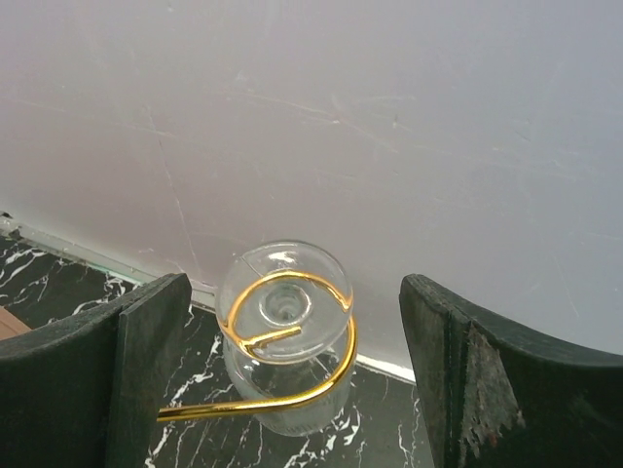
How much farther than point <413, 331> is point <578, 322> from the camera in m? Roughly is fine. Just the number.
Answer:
0.18
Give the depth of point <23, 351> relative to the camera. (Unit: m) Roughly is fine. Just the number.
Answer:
0.07
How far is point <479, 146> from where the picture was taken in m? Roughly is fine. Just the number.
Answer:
0.24
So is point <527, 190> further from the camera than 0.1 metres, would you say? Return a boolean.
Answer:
true
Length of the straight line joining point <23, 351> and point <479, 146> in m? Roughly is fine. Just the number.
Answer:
0.24
